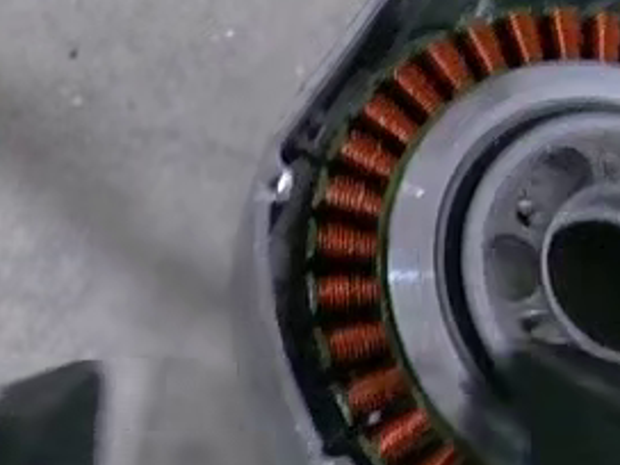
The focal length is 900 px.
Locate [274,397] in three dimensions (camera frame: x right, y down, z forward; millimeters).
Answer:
(-5, 22, 116)

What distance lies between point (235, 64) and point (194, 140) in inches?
0.55

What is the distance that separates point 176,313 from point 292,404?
2.7 centimetres

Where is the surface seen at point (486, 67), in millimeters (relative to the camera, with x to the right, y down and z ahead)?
(23, -21, 123)

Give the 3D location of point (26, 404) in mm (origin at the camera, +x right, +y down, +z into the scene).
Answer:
(-28, 17, 87)

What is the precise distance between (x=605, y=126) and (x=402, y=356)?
1.62 inches

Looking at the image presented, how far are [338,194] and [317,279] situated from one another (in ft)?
0.035

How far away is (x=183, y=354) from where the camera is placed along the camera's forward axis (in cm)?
12.1

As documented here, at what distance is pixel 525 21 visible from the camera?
0.127 metres

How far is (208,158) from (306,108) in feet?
0.064

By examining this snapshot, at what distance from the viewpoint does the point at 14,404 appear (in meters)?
0.088

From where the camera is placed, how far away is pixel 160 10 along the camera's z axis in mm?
138

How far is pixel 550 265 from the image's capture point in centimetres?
11.9

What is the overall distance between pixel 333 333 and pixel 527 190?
0.103 feet

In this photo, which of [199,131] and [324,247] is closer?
[324,247]

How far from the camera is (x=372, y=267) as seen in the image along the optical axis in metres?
0.113

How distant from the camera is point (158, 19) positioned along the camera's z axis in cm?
13.8

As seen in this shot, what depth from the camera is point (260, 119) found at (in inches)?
5.34

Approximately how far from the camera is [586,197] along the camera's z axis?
0.397 feet
